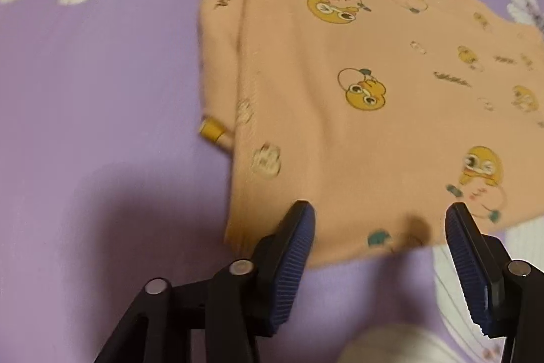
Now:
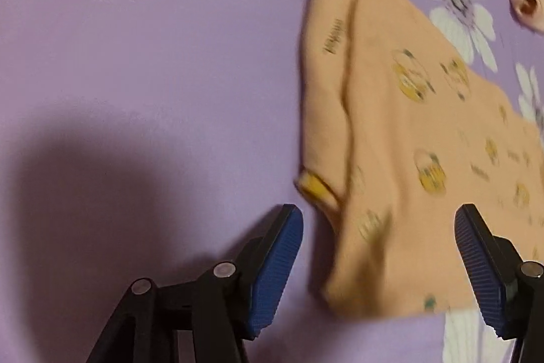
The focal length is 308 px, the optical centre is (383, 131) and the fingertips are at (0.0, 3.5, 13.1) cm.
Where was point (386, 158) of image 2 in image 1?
[297, 82]
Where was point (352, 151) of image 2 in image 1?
[241, 86]
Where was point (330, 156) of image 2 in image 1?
[221, 96]
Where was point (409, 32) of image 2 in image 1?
out of view
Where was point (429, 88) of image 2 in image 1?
[361, 9]
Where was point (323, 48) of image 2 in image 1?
[215, 4]
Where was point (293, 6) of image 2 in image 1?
out of view
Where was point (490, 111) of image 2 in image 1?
[461, 20]
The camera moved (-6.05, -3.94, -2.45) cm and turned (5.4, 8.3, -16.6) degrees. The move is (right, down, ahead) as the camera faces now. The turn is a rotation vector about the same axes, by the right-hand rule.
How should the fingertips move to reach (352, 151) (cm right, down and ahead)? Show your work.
Same point in image 1: (241, 86)
Lens distortion: significant, but it mostly cancels in the depth
Corrected for the turn = (241, 86) rotated by (-5.4, -8.3, 16.6) degrees = (203, 65)
Shift in x = 203 − 352 = -149 px
Pixels from centre = 203 − 383 = -180 px
Depth = (focal length × move right − pixels from centre × move ahead) / shift = (308 × (-6.05) − (-180) × (-2.45)) / (-149) = (-1863.4 − 441) / (-149) = -2304.4 / (-149) = 15.5 cm
Right of the camera = (x − centre x) × depth / focal length = (352 − 383) × 15.5 / 308 = -1.6 cm
Down from the camera = (y − centre y) × depth / focal length = (151 − 131) × 15.5 / 308 = 1.0 cm
Offset = (right, down, depth) − fingertips = (-1.6, 1.0, 15.5) − (0.0, 3.5, 13.1) = (-1.6, -2.5, 2.4) cm
Between the fingers? no
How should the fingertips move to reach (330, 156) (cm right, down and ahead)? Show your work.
Same point in image 1: (221, 96)
Lens distortion: too large to triangulate
Depth by eye ≈ 14.1 cm
Right of the camera = (x − centre x) × depth / focal length = (330 − 383) × 14.1 / 308 = -2.4 cm
Down from the camera = (y − centre y) × depth / focal length = (156 − 131) × 14.1 / 308 = 1.1 cm
Offset = (right, down, depth) − fingertips = (-2.4, 1.1, 14.1) − (0.0, 3.5, 13.1) = (-2.4, -2.4, 1.0) cm
Between the fingers? no
